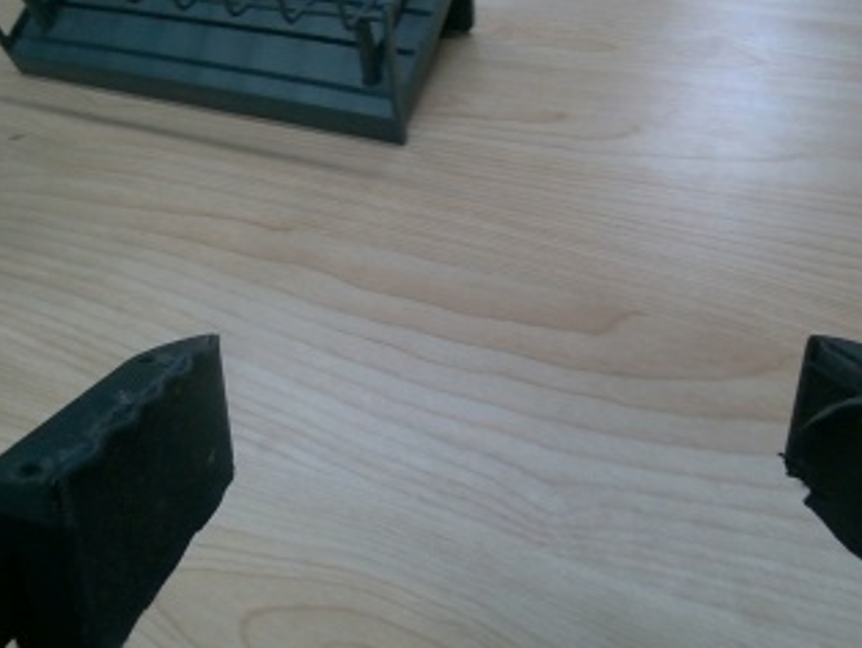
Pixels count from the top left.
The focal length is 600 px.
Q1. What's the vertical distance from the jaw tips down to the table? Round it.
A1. 0.07 m

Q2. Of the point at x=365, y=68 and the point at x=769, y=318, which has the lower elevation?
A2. The point at x=769, y=318

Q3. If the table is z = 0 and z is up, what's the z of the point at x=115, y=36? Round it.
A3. 0.02 m

